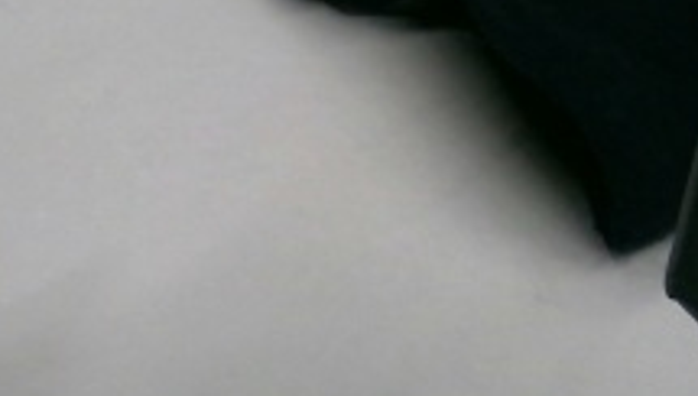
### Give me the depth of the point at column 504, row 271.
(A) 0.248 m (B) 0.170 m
B

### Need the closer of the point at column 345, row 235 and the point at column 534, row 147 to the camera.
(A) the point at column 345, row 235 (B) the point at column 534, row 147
A

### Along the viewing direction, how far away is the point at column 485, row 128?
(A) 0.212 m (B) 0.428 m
A

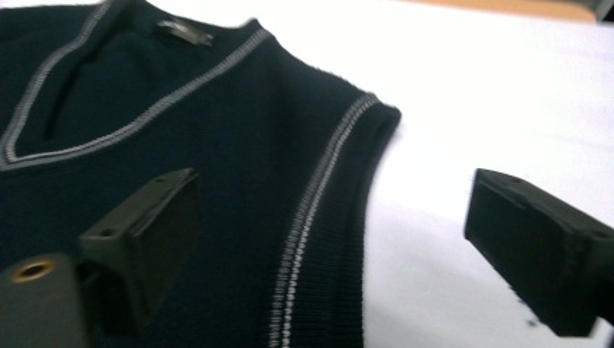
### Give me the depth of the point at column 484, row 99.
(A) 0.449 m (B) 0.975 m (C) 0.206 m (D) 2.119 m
C

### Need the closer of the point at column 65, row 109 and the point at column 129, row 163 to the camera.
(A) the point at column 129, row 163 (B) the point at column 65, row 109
A

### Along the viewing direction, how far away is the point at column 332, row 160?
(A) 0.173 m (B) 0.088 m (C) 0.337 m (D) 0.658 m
A

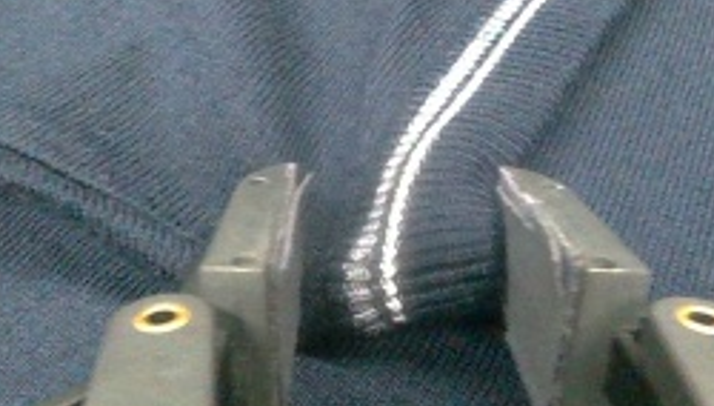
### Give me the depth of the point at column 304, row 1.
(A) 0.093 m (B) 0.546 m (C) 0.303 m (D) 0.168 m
D

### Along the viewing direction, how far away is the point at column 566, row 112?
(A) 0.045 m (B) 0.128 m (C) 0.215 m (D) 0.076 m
B

